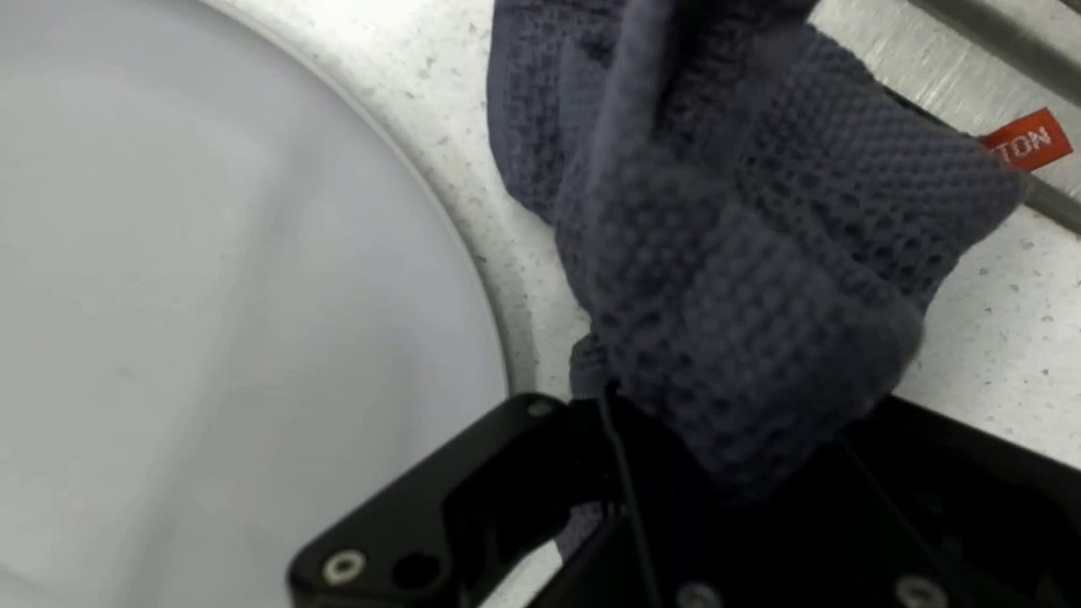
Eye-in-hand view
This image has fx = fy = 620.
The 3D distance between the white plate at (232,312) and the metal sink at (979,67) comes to 23.2 cm.
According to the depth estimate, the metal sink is 17.0 cm from the camera.
